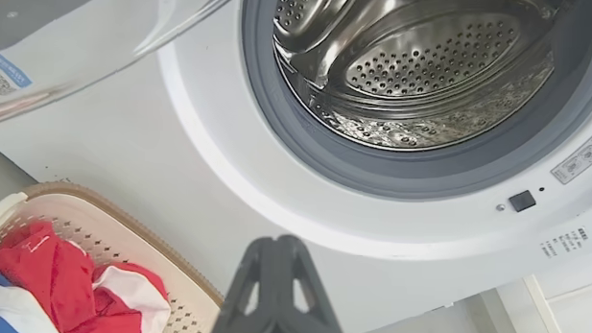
Input: Which of the spot at pixel <415, 88> or the spot at pixel <432, 187> is the shorter distance from the camera?
a: the spot at pixel <415, 88> b: the spot at pixel <432, 187>
Output: b: the spot at pixel <432, 187>
Input: From where this photo was taken, how far away is the spot at pixel <119, 284>?
a: 52.0 centimetres b: 79.6 centimetres
Output: a: 52.0 centimetres
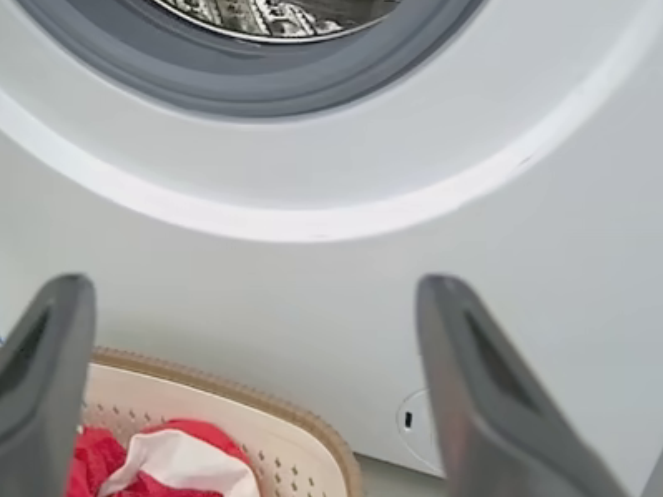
Input: Which of the spot at pixel <233, 374> or the spot at pixel <235, 57> is the shorter distance from the camera?
a: the spot at pixel <233, 374> b: the spot at pixel <235, 57>
Output: b: the spot at pixel <235, 57>
Input: From where this photo was taken, how far away is the spot at pixel <416, 225>?
a: 48.8 centimetres b: 10.9 centimetres c: 23.0 centimetres d: 103.6 centimetres
Output: a: 48.8 centimetres
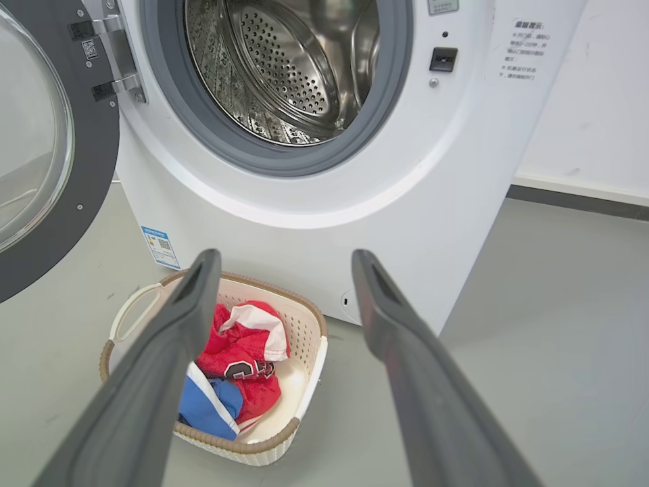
Input: Which of the spot at pixel <191, 132> or the spot at pixel <501, 187> is the shorter distance from the camera?
a: the spot at pixel <501, 187> b: the spot at pixel <191, 132>
Output: a: the spot at pixel <501, 187>
Input: From where this photo was taken, how far away is the spot at pixel <270, 86>?
a: 78.1 centimetres b: 36.8 centimetres
Output: a: 78.1 centimetres
